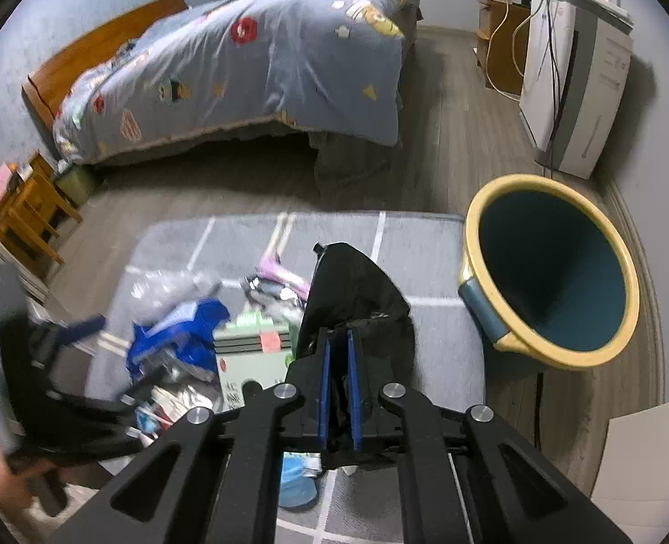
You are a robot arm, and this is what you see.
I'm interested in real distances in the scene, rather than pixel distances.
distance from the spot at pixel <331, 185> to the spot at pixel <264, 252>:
16.9 inches
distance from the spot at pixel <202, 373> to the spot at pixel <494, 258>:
17.0 inches
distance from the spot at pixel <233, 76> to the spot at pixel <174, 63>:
9.5 inches
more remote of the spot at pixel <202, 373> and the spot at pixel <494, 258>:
the spot at pixel <494, 258>
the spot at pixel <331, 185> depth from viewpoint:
28.0 inches
